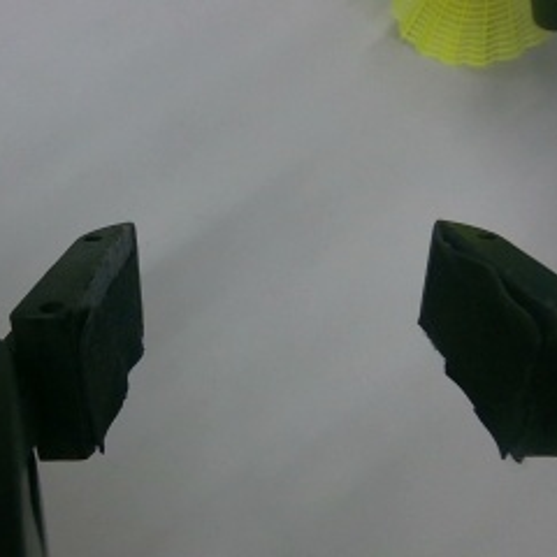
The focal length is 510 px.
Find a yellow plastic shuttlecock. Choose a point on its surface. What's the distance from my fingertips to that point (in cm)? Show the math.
Where the fingertips would meet: pixel (270, 256), depth ≈ 10.8 cm
Yellow plastic shuttlecock: pixel (465, 31), depth ≈ 21.3 cm
Ahead = object depth - fingertip depth = 21.3 - 10.8 = 10.5 cm
Right of the fingertips ≈ 8.7 cm
Down from the fingertips ≈ -10.1 cm
Distance = √(ahead² + right² + down²) = √(10.5² + 8.7² + (-10.1)²) = 17.0 cm
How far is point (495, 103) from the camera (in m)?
0.22
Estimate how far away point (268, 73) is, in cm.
21.2
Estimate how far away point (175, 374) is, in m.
0.19
